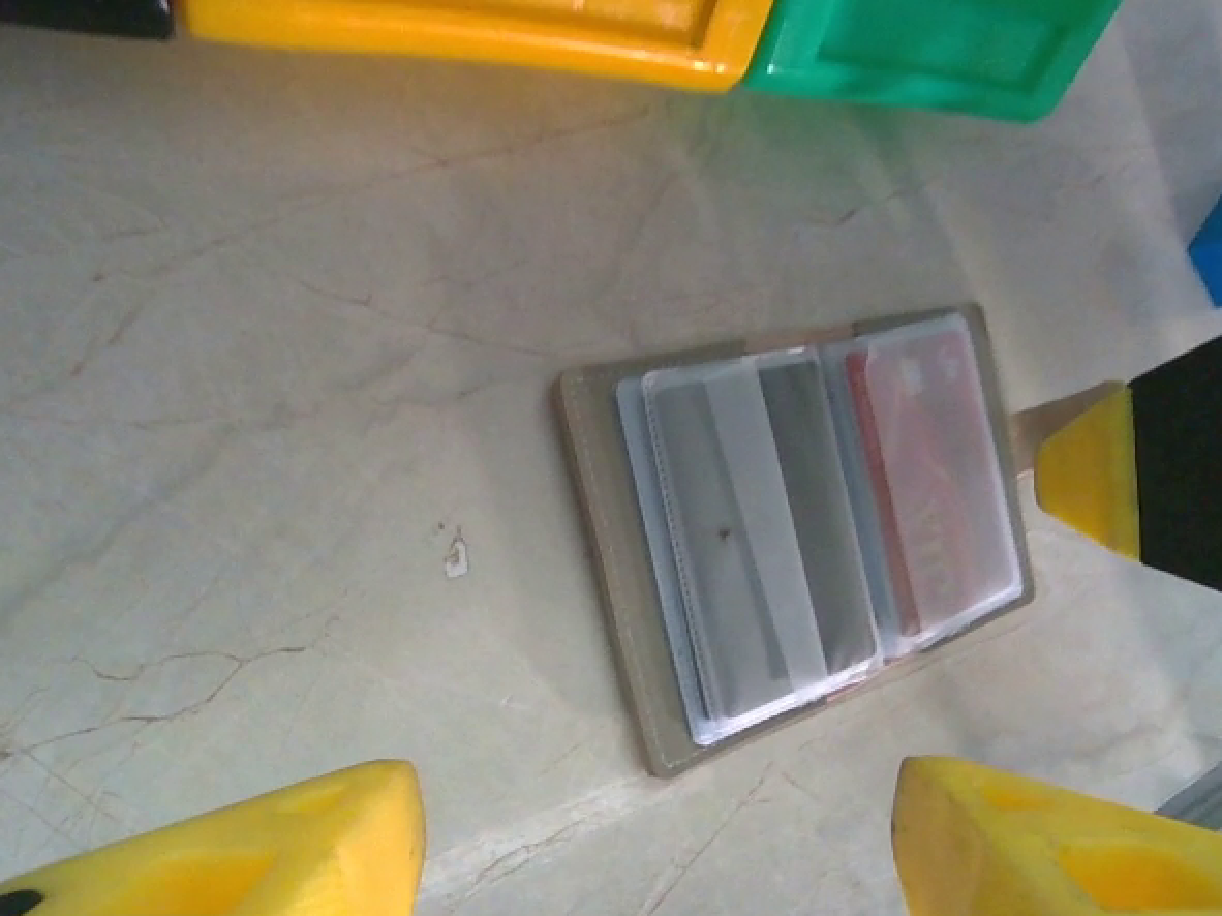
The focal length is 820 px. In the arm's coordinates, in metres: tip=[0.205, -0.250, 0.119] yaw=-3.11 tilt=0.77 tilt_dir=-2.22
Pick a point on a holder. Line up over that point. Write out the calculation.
Holder: at (797, 528)
Going straight down, the gripper lands at: (417, 706)
Offset right in the picture ≈ 0.098 m
Offset up in the picture ≈ 0.042 m
Picture right, in the arm's axes = (cos(yaw), sin(yaw)) = (cos(-3.11), sin(-3.11)) = (-1.000, -0.032)
Picture up, in the arm's axes = (-sin(yaw), cos(yaw)) = (0.032, -1.000)
Move = offset right * picture right + offset up * picture up = 0.098 * (-1.000, -0.032) + 0.042 * (0.032, -1.000) = (-0.097, -0.045) m
Goal = tip + move = (0.205, -0.250) + (-0.097, -0.045) = (0.108, -0.295) m
Distance to move = sqrt((-0.097)^2 + (-0.045)^2) = 0.107 m
Lined up already (within 0.02 m)? 0.107 >= 0.02, so no
